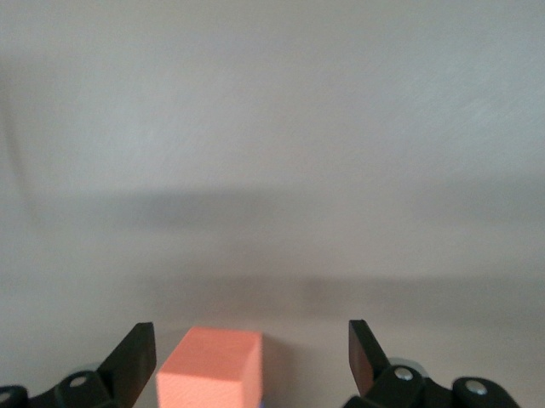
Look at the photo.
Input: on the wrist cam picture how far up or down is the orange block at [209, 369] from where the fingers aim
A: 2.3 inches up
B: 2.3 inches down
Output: B
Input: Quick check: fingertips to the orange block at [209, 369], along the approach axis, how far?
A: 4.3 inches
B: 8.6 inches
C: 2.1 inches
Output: C
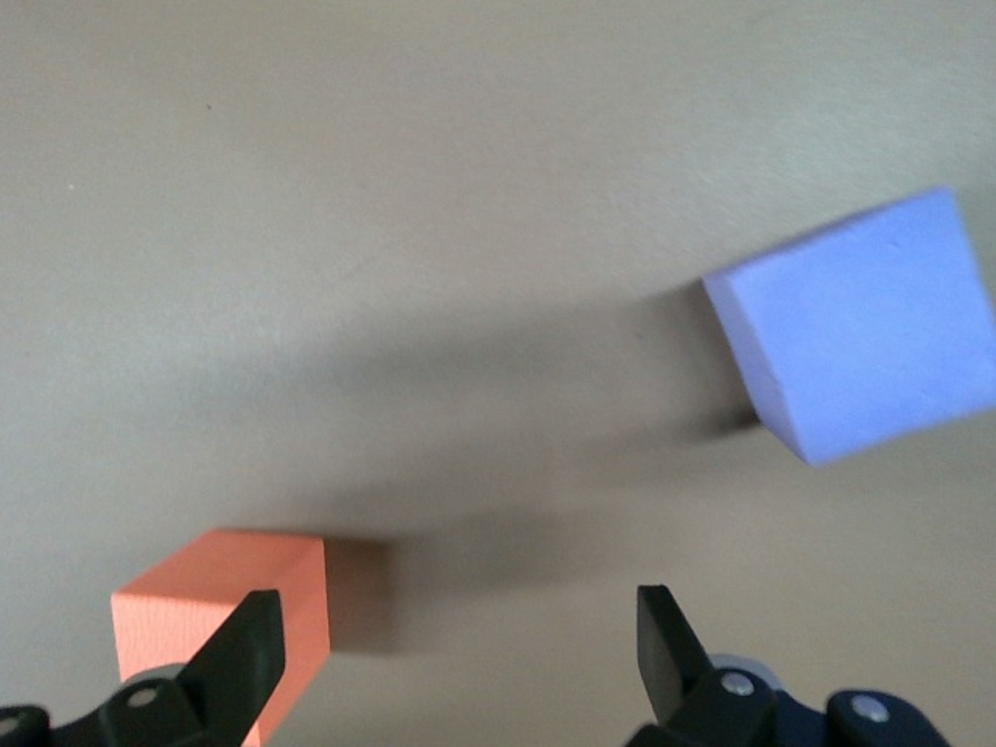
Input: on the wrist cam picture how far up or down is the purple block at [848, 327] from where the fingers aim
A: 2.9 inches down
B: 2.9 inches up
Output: B
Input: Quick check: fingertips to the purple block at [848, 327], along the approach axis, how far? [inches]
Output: 0.3 inches
